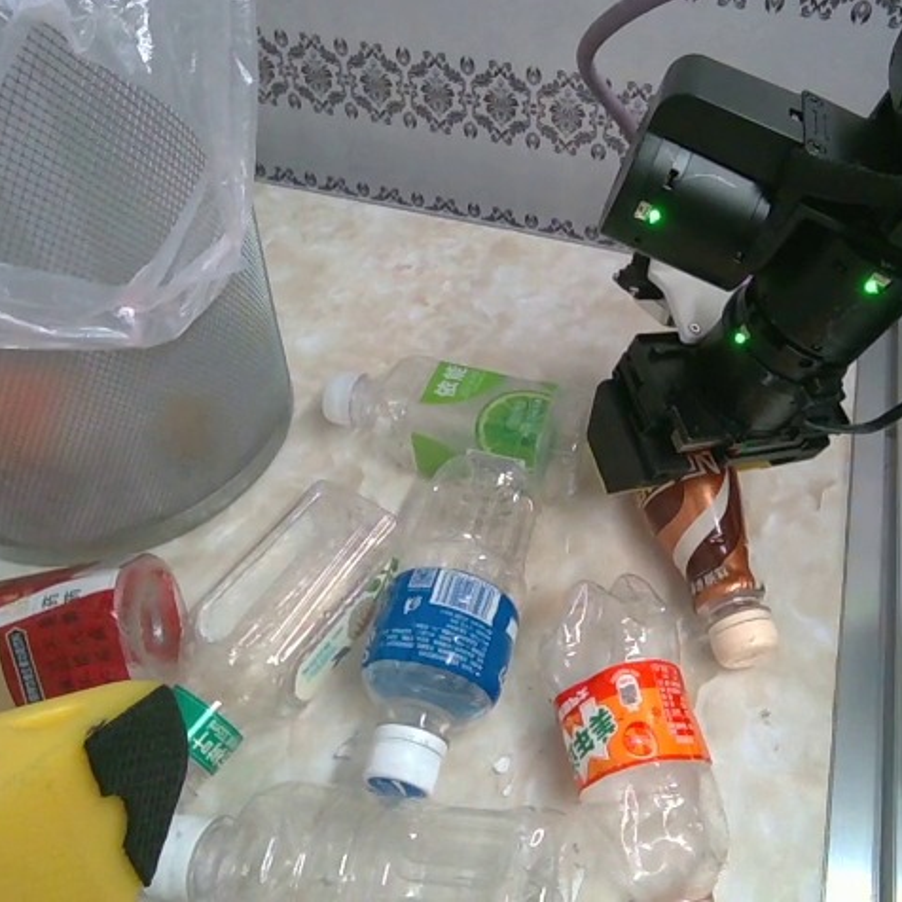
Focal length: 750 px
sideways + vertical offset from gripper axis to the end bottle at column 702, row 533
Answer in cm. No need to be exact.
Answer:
8cm right and 13cm down
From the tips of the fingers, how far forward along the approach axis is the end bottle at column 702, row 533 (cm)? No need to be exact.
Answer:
About 25cm
